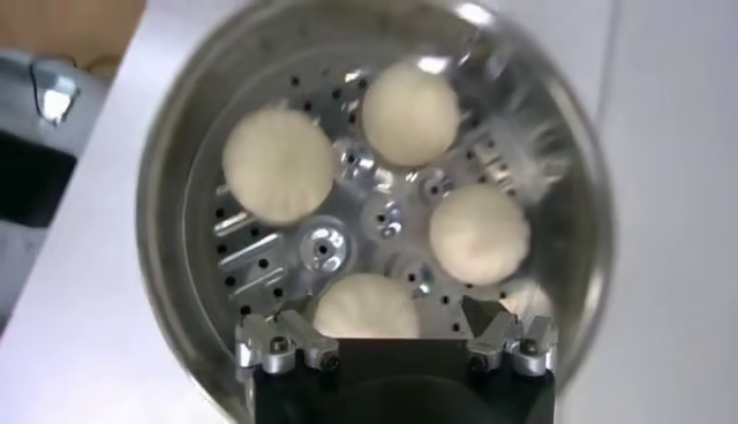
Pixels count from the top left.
### please estimate depth for the baozi located at (366, 309)
0.244 m

### pixel (314, 154) further from lens than pixel (685, 358)
Yes or no?
No

### Which of the two, pixel (50, 256) or pixel (318, 194), is further from the camera?
Pixel (50, 256)

### I want to know how far pixel (99, 245) is from the camera.
0.373 m

